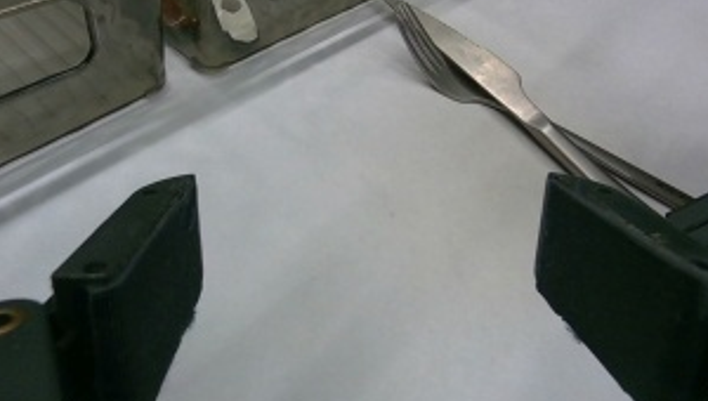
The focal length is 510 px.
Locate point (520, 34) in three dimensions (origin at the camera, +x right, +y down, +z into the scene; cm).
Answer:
(10.4, -10.5, 32.1)

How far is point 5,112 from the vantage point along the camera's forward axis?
0.553 ft

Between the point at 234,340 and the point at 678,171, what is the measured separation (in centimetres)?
23.9

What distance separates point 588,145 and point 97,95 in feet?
0.757

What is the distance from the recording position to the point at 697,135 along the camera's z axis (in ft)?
0.968

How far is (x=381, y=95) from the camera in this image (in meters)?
0.257

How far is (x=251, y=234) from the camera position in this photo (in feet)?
0.632

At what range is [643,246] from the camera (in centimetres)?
7.7

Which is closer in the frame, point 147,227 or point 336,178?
point 147,227

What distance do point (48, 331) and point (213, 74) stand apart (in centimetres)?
19.6

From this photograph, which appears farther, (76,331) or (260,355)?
(260,355)

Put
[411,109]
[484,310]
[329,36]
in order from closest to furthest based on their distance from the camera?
[484,310], [411,109], [329,36]

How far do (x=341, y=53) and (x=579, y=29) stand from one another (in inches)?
6.91

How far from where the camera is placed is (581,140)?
0.263 m

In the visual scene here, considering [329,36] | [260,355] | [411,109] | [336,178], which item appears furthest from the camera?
[329,36]

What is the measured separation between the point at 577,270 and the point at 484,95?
0.192 meters

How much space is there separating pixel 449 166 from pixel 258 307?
11.1 cm

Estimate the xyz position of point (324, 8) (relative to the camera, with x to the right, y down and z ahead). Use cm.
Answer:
(-1.6, -10.4, 27.1)

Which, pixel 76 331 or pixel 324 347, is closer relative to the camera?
pixel 76 331

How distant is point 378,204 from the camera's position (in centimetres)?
21.5

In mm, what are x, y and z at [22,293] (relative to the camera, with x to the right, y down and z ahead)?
(-106, 30, 160)

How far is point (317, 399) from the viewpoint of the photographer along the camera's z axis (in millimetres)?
162

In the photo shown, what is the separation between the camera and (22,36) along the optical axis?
0.723 feet
